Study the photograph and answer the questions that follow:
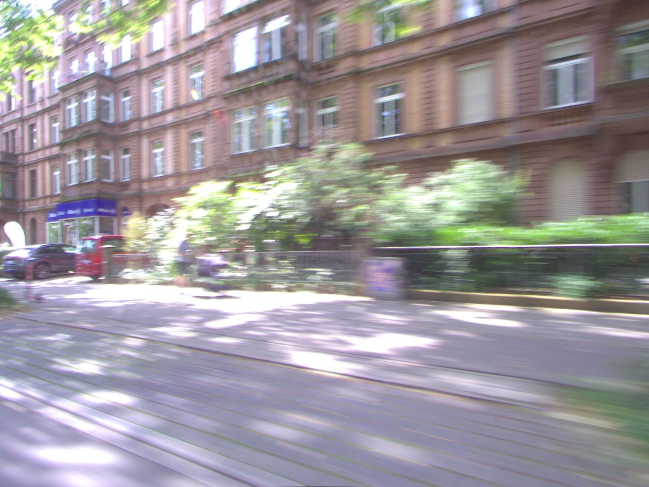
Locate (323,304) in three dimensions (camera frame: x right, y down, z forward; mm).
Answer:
(-26, 1407, 9565)

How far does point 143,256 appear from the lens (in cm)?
1538

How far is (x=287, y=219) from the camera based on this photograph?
41.7 feet

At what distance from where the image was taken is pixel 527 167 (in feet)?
45.2

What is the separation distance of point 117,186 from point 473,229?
24.2 m

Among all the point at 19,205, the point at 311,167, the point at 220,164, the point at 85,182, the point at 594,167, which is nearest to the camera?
the point at 311,167

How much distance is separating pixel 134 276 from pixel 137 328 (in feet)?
31.5

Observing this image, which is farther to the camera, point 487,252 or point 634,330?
point 487,252

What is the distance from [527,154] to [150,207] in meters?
21.1

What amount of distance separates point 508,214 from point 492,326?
5.47 m

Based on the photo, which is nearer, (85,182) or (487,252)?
(487,252)

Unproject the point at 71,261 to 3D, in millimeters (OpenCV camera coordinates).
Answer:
(-13582, 965, 21183)

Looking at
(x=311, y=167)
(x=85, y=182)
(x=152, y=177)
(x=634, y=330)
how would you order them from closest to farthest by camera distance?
(x=634, y=330)
(x=311, y=167)
(x=152, y=177)
(x=85, y=182)

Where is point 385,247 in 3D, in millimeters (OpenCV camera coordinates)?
(1608, 104, 10480)

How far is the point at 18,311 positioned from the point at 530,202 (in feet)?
49.7

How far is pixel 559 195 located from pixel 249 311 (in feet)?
36.1

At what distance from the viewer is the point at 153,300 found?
35.7 ft

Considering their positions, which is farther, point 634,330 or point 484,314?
point 484,314

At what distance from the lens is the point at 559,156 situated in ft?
43.6

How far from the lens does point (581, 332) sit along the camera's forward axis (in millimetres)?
6326

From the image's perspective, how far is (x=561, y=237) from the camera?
8.51 meters

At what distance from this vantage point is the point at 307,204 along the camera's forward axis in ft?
39.0

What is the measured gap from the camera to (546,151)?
13.5 m
